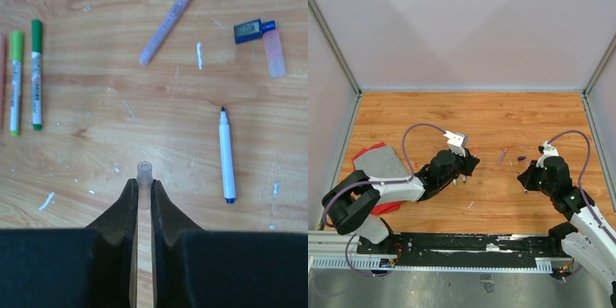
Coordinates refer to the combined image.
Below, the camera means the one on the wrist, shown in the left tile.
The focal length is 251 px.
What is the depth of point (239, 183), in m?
0.23
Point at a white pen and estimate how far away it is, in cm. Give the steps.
Pixel: (226, 160)
Endpoints: (222, 107), (230, 203)
Size in pixels = √((230 − 222)² + (203 − 107)²) = 96 px
True size ≈ 8.7 cm
Distance = focal length × true size / size in pixels = 251 × 8.7 / 96 = 22.7 cm
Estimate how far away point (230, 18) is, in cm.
23.2
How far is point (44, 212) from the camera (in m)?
0.32
